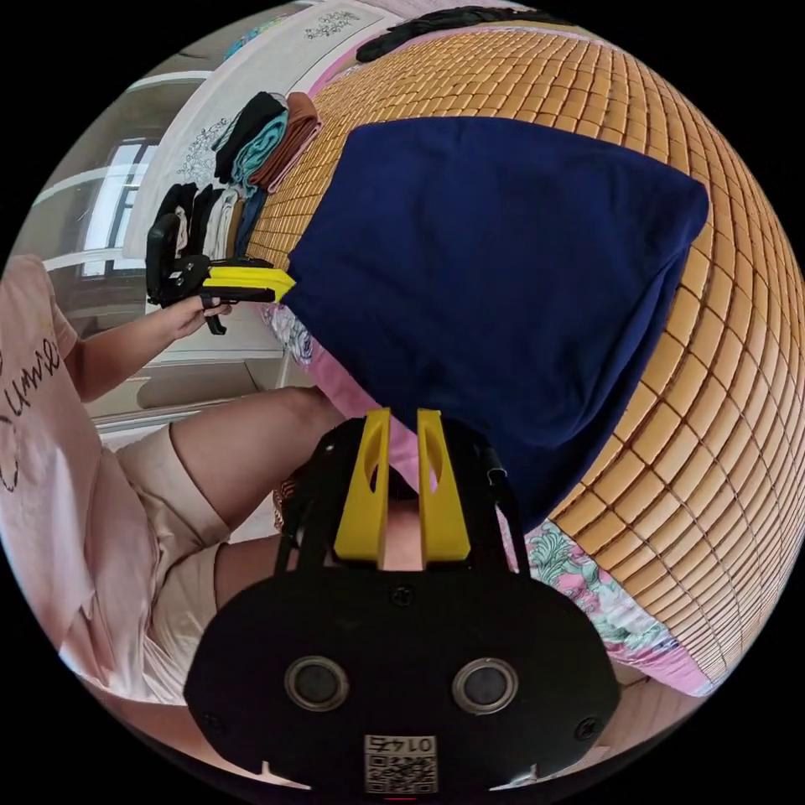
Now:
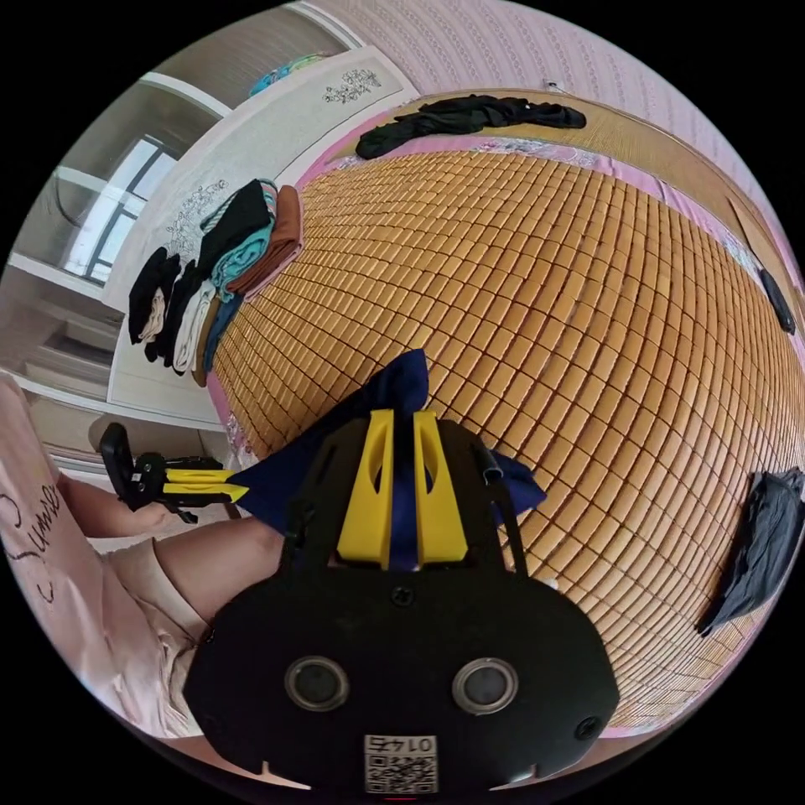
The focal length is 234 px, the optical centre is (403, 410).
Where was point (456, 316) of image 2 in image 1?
[496, 99]
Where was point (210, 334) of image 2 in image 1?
[237, 236]
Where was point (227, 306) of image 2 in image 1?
[252, 203]
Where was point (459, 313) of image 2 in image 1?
[498, 97]
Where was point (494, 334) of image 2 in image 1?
[540, 104]
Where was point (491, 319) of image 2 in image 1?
[533, 97]
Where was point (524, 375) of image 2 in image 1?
[583, 123]
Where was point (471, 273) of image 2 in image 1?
out of view
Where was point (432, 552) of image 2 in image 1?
on the gripper
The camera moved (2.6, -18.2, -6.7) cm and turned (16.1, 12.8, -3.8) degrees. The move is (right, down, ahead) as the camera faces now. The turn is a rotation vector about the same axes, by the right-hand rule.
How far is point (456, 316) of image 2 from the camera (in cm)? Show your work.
Same point in image 1: (496, 99)
Lens distortion: too large to triangulate
Depth by eye ≈ 27.6 cm
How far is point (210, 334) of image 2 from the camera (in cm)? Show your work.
Same point in image 1: (237, 236)
Lens distortion: too large to triangulate
Depth by eye ≈ 55.8 cm
